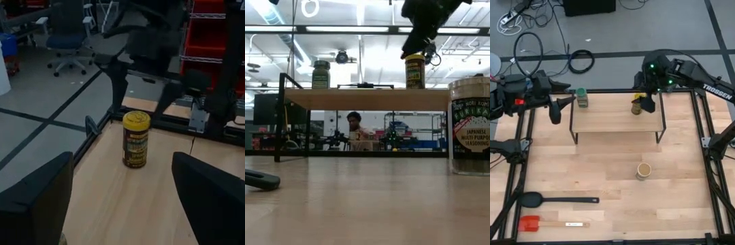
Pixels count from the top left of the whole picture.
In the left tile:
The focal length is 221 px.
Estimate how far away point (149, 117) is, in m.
0.40
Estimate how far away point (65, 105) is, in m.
2.49
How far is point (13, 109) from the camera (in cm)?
245.8
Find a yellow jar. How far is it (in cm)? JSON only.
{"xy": [136, 139], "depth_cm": 40.0}
